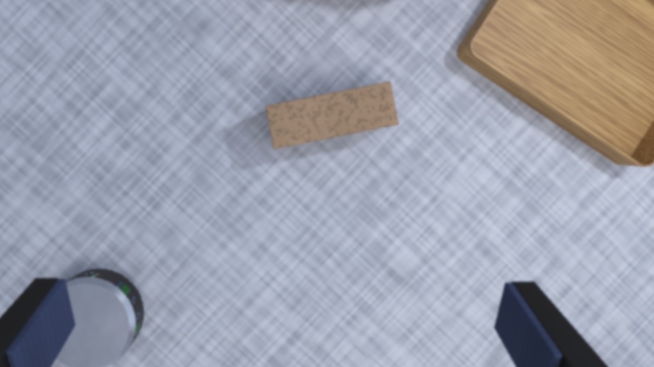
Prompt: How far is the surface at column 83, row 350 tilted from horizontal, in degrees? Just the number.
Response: 0

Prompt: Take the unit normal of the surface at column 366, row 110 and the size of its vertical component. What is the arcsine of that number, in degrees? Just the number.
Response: 90

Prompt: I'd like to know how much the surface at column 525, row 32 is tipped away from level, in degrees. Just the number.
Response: 0

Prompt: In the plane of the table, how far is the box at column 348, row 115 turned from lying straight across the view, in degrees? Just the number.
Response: 11

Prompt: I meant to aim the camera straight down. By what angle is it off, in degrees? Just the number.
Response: 9

